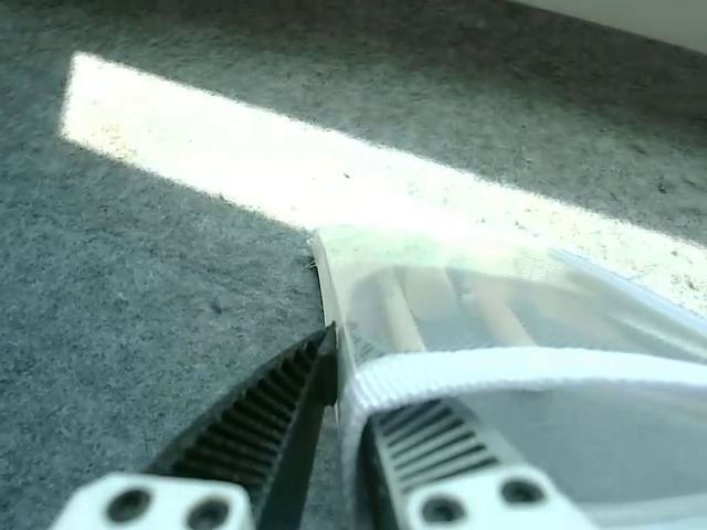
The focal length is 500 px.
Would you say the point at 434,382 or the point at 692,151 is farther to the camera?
the point at 692,151

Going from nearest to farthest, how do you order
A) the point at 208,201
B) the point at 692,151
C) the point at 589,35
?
the point at 208,201 < the point at 692,151 < the point at 589,35

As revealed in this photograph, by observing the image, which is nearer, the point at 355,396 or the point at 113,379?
the point at 355,396

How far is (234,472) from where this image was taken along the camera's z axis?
8.4 cm

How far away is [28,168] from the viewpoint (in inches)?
12.31

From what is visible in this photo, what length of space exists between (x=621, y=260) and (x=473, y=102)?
14.4 centimetres

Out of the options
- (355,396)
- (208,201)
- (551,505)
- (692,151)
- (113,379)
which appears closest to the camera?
(551,505)

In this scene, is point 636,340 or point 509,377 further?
point 636,340

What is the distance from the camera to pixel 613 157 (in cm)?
33.6

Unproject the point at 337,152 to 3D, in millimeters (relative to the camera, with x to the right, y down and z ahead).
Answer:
(-10, -73, 327)

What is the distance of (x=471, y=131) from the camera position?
340mm

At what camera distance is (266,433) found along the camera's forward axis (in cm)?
9.4

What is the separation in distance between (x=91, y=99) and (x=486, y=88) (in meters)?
0.273

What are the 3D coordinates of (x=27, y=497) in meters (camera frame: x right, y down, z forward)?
(-0.154, 0.110, 0.234)

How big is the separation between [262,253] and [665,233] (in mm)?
249

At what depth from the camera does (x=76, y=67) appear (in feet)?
1.149

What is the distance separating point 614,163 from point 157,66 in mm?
321

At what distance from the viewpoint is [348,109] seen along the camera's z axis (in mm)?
344

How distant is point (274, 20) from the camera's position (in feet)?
1.241

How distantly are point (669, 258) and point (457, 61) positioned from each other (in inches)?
7.74

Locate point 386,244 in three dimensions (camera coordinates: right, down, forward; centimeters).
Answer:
(1.9, -1.2, 29.3)

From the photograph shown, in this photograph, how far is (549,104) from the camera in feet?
1.160

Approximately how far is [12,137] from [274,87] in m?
0.172
